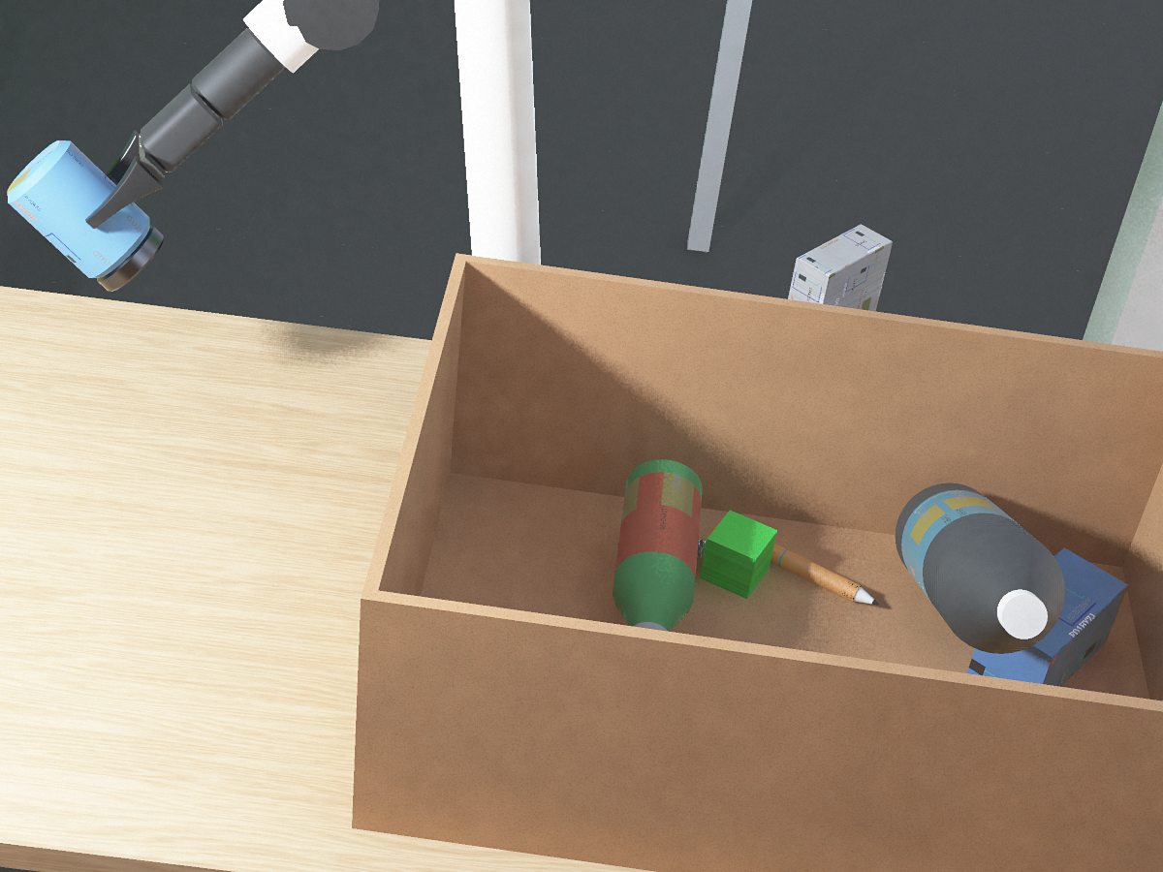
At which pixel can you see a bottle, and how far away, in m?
[658, 545], 1.395 m

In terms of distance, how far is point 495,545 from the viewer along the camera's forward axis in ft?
4.934

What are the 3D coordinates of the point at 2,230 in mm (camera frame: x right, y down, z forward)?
(-1061, -377, 3352)

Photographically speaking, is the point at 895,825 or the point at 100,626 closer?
the point at 895,825

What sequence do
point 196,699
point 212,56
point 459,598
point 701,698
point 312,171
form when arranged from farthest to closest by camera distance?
point 212,56
point 312,171
point 459,598
point 196,699
point 701,698

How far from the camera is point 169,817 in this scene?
1.257m

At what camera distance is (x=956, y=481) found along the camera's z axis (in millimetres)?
1525

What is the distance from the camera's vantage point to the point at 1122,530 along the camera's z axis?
1.541m

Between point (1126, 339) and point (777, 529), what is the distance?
4.585 ft

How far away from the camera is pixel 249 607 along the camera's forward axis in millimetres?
1424

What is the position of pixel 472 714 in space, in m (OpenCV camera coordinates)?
(-0.071, 0.180, 1.184)

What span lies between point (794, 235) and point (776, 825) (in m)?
2.504

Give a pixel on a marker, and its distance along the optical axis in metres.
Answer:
(820, 576), 1.497 metres

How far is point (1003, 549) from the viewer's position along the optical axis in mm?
1261

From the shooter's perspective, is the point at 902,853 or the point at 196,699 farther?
the point at 196,699

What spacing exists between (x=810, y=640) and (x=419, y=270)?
2048 millimetres

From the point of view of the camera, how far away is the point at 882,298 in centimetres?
347.7

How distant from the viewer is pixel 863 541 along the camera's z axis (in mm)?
1557

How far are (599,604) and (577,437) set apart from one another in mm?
152
